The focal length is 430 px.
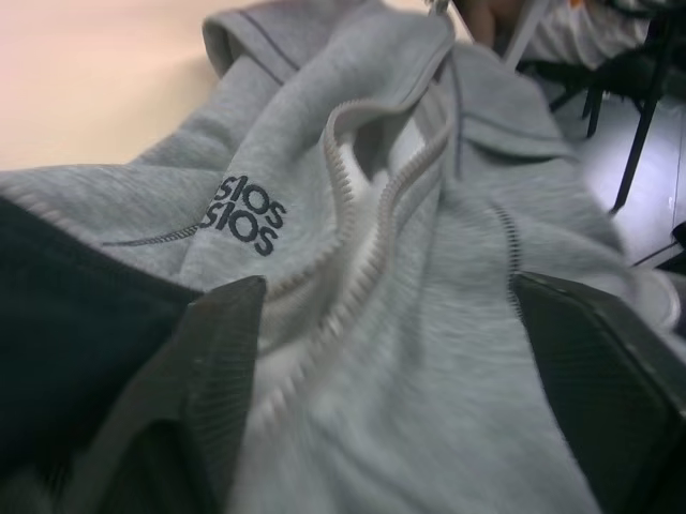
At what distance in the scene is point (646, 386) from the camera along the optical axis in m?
0.060

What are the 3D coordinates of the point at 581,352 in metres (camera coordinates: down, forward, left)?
(0.016, 0.073, -0.042)

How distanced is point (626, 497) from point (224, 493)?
62 millimetres

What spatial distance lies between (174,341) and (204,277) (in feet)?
0.197

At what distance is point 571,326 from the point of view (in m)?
0.076

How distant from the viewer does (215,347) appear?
0.221 feet

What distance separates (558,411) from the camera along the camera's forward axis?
3.06 inches

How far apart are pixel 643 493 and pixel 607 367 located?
18mm

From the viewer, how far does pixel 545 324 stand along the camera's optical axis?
3.30 inches

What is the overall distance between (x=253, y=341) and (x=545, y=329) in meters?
0.059

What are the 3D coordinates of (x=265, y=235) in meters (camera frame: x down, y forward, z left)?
(-0.008, 0.146, 0.027)

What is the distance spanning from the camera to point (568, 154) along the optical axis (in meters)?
0.213

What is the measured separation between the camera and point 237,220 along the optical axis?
0.144 metres

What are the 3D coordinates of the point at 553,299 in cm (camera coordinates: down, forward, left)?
(0.8, 8.2, -4.1)

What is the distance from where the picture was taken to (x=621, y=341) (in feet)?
0.216

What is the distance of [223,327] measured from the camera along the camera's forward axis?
72 millimetres

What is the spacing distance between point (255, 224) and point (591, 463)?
0.115 m
